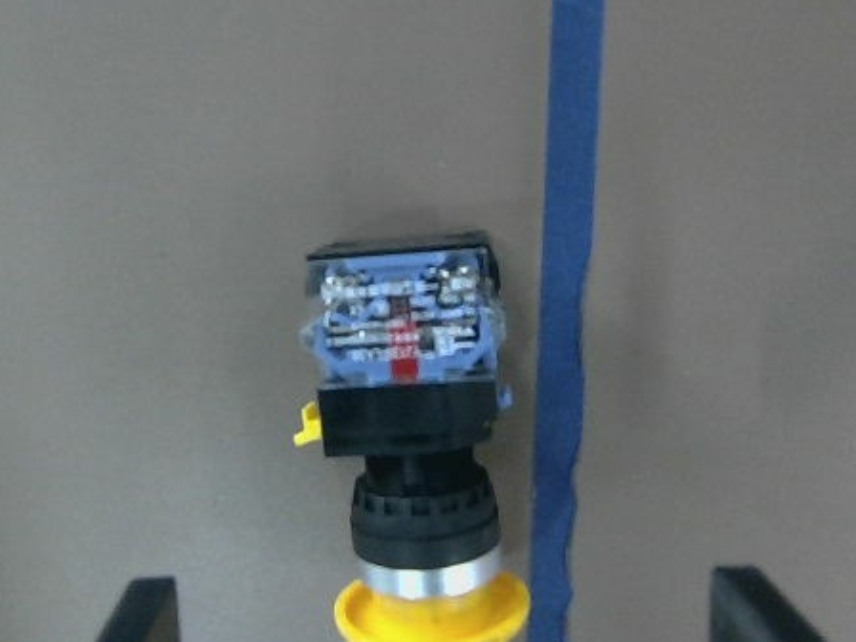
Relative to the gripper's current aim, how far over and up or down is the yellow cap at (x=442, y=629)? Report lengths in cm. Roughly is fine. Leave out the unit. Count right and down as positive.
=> (0, 1)
